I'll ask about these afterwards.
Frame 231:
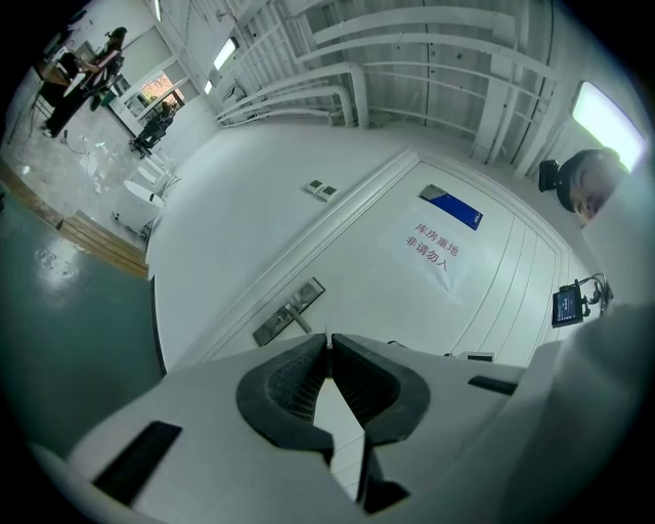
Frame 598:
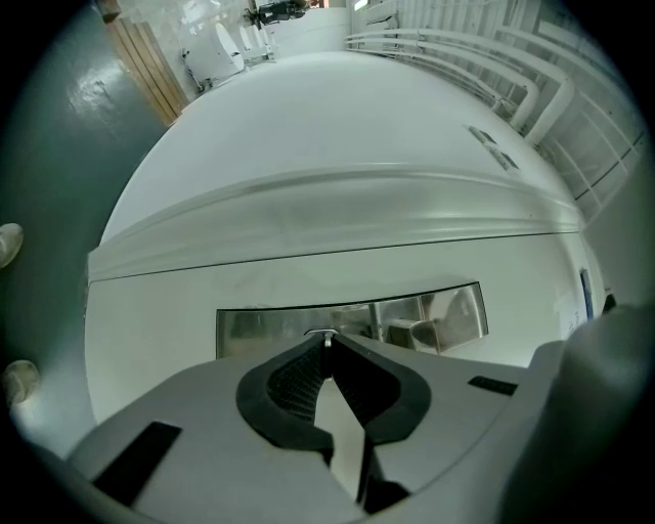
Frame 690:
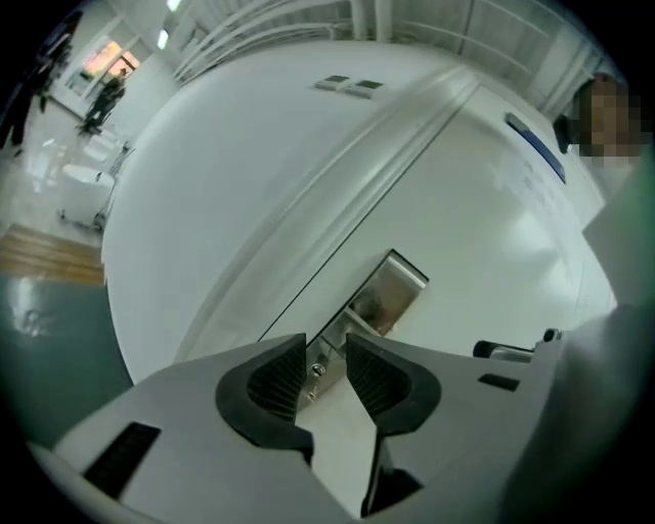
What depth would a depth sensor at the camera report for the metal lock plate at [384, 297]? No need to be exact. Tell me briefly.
About 19 centimeters.
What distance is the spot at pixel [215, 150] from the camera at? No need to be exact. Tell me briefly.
Roughly 28 centimeters from the viewpoint.
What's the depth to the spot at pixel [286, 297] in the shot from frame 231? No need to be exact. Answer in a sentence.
Its depth is about 57 centimeters.
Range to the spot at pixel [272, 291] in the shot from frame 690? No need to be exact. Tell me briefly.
Approximately 22 centimeters.
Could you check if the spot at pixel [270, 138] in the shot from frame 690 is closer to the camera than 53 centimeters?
Yes
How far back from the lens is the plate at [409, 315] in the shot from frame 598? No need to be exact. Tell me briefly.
13 centimeters or so.
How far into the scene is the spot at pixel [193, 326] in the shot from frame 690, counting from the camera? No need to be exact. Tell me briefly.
22 centimeters or so.
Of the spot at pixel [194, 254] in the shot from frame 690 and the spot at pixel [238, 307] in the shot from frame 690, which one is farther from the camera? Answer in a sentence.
The spot at pixel [194, 254] in the shot from frame 690 is farther.
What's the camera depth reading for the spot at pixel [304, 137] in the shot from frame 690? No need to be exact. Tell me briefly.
27 centimeters, roughly.
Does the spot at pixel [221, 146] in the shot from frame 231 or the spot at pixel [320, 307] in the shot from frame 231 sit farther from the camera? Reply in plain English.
The spot at pixel [221, 146] in the shot from frame 231, by depth.
